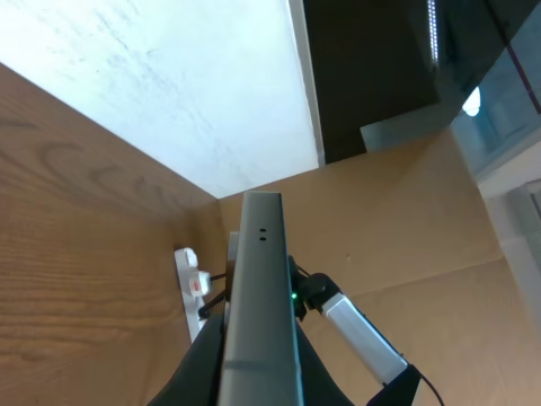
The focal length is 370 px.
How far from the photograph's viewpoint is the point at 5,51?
418 millimetres

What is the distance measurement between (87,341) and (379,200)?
0.89 meters

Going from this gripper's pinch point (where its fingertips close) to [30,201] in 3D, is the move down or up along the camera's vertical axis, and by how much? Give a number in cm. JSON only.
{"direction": "up", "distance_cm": 3.6}

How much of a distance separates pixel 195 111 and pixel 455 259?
2.688 ft

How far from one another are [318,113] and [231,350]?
0.89 meters

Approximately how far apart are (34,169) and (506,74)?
139.61 inches

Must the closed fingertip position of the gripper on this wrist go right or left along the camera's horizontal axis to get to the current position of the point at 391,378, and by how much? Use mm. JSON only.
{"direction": "right", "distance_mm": 206}

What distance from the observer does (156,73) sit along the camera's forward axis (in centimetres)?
53.7

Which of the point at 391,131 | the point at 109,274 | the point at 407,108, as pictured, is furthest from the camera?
the point at 391,131

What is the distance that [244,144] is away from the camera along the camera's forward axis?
0.88m

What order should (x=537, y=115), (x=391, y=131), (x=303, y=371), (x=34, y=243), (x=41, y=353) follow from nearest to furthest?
(x=303, y=371) → (x=41, y=353) → (x=34, y=243) → (x=391, y=131) → (x=537, y=115)

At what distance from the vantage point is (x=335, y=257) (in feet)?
3.67

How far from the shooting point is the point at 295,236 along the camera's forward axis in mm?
1159

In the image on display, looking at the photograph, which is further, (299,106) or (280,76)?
(299,106)

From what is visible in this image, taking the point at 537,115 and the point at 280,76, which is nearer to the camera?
the point at 280,76

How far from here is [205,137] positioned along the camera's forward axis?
2.570 ft

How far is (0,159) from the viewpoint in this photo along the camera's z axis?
389 mm

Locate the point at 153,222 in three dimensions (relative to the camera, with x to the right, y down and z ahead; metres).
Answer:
(-0.235, 0.040, 0.729)

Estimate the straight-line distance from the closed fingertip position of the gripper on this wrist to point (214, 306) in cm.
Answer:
66.1

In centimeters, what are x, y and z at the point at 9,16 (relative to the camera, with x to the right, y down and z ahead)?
(-27.8, -19.9, 37.5)

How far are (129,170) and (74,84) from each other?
0.21 metres

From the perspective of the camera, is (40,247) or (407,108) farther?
(407,108)

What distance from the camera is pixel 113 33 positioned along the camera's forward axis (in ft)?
1.44

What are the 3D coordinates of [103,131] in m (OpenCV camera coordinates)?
(-0.294, -0.126, 0.628)

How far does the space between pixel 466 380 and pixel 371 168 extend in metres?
0.63

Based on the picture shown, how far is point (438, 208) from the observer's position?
42.25 inches

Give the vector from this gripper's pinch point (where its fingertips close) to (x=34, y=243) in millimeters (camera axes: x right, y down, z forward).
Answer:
(-266, 12, 310)
